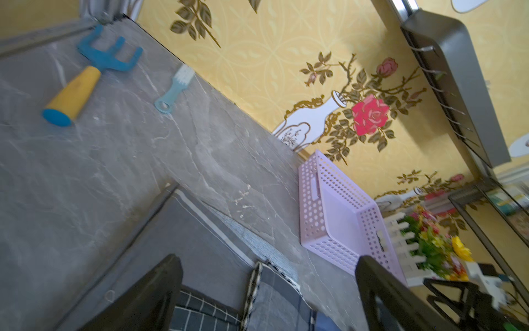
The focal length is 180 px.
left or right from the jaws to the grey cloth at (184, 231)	left
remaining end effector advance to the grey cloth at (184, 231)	4.7 in
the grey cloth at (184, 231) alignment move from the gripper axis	4.3 in left, 4.1 in down
